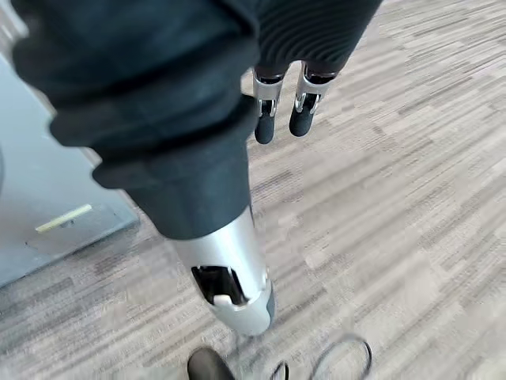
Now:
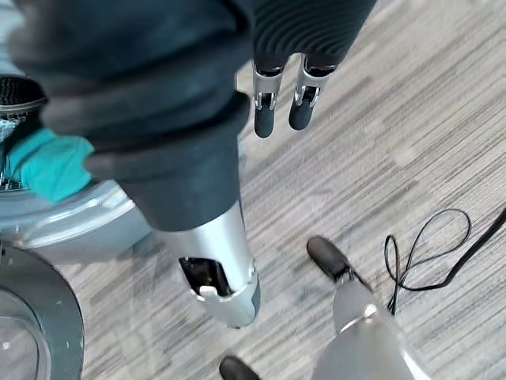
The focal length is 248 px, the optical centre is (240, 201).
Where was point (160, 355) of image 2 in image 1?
out of view
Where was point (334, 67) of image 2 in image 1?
on the gripper
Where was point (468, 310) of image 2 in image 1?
out of view
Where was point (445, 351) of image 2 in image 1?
out of view
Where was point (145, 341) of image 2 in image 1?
out of view
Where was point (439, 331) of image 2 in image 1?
out of view
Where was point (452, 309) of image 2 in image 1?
out of view
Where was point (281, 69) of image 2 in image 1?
on the gripper
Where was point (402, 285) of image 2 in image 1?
out of view
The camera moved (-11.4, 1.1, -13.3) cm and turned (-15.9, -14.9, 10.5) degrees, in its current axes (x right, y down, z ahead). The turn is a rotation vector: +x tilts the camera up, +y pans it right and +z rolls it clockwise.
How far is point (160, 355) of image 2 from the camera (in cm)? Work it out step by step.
In image 1: out of view, so can't triangulate
Estimated depth: about 68.0 cm
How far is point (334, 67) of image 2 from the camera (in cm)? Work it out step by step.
In image 1: it moves with the camera, so can't triangulate
Estimated depth: about 10.1 cm
